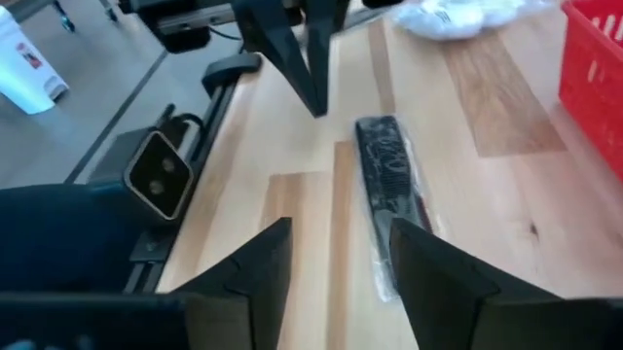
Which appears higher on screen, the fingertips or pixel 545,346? The fingertips are higher in the picture.
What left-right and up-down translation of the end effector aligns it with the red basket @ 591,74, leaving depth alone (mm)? Shift it 130 millimeters to the right and 48 millimeters up.
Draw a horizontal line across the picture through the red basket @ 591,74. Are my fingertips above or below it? The fingertips appear below the red basket @ 591,74 in the picture.
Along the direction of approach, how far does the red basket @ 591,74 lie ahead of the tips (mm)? About 69 millimeters along the axis.
